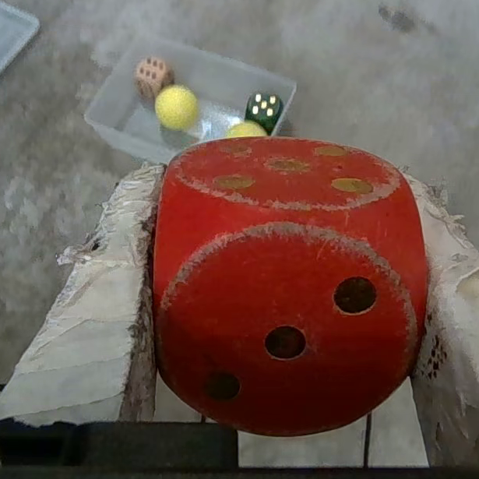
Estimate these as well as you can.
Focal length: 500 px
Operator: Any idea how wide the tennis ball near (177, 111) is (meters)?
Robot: Just about 0.062 m.
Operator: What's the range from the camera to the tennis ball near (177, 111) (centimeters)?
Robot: Its depth is about 74.1 cm.
